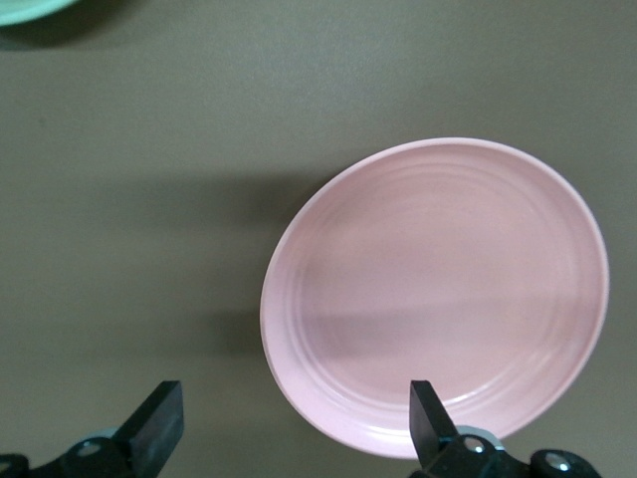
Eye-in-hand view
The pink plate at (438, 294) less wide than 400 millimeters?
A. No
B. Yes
B
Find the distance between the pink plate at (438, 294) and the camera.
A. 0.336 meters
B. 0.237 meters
B
